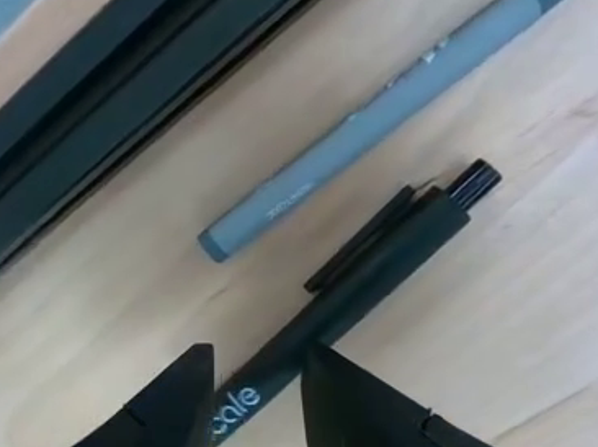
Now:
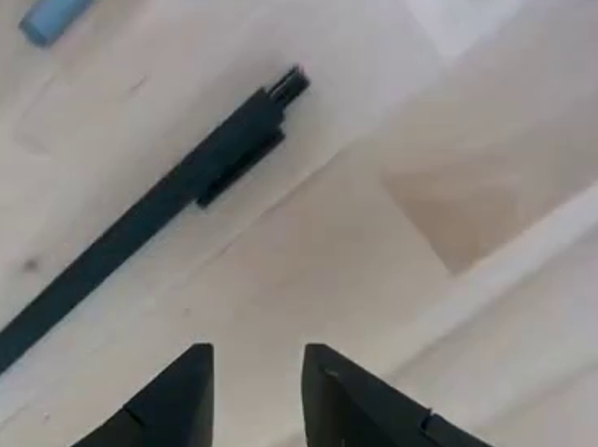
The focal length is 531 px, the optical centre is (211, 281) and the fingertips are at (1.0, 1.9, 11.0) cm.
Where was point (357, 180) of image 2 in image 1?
[592, 430]
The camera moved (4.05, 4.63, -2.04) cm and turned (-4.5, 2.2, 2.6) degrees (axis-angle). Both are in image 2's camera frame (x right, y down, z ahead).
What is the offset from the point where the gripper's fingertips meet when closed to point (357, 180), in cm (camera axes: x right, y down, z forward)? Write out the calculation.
Same point in image 1: (592, 430)
Lens distortion: small
With the camera's turn undone = (592, 430) rotated by (4.5, -2.2, -2.6) degrees = (561, 367)
Disparity in x = 561 - 357 = 204 px
Pixels from centre = 561 - 211 = 350 px
Depth = (focal length × move right - pixels from centre × move ahead) / disparity = (531 × 4.05 - 350 × (-2.04)) / 204 = (2150.55 - (-714)) / 204 = 2864.55 / 204 = 14.0 cm
Right of the camera = (x - centre x) × depth / focal length = (357 - 211) × 14.0 / 531 = 3.8 cm
Down from the camera = (y - centre y) × depth / focal length = (180 - 281) × 14.0 / 531 = -2.7 cm
From the fingertips = (right, down, depth) - fingertips = (3.8, -2.7, 14.0) - (1.0, 1.9, 11.0) = (2.8, -4.6, 3.0) cm
If I closed now, would that point be between the fingertips? no
